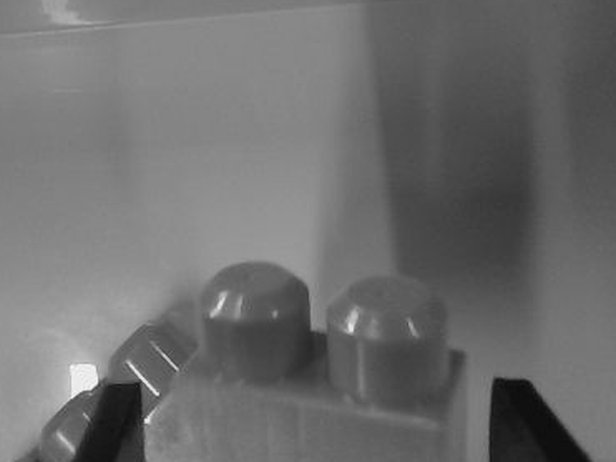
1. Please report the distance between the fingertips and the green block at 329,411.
1.8cm.
